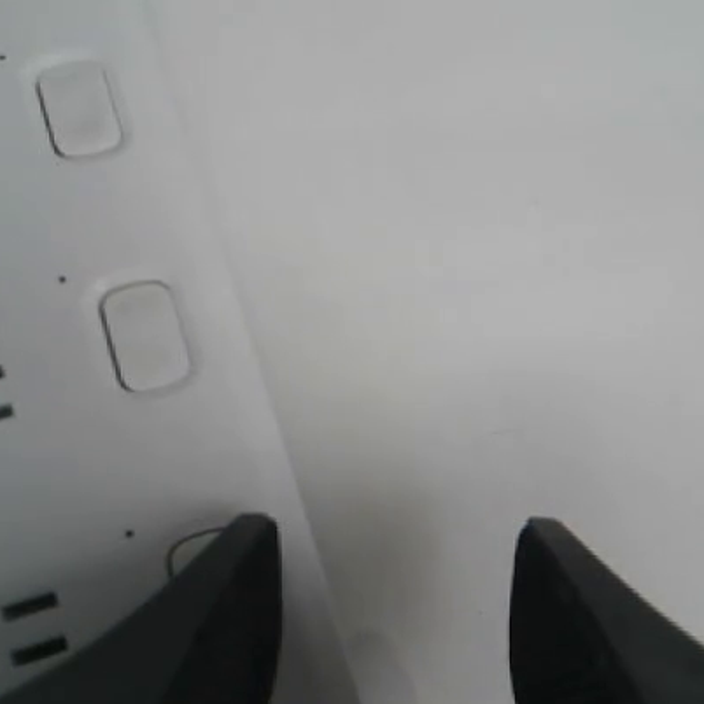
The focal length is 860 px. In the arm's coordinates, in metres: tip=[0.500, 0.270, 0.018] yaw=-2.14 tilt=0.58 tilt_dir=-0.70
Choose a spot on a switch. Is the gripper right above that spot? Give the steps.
Switch: pixel (81, 118)
Spot straight below the gripper: (370, 615)
Gap right in the picture ≈ -0.054 m
Gap up in the picture ≈ 0.082 m
Picture right, in the arm's axes = (cos(yaw), sin(yaw)) = (cos(-2.14), sin(-2.14)) = (-0.539, -0.842)
Picture up, in the arm's axes = (-sin(yaw), cos(yaw)) = (0.842, -0.539)
Move = gap right × picture right + gap up × picture up = -0.054 × (-0.539, -0.842) + 0.082 × (0.842, -0.539) = (0.098, 0.001) m
Target = tip + move = (0.500, 0.270) + (0.098, 0.001) = (0.598, 0.271) m
Distance to move = √(0.098² + 0.001²) = 0.098 m
Lined up (within 0.02 m)? 0.098 ≥ 0.02, so no
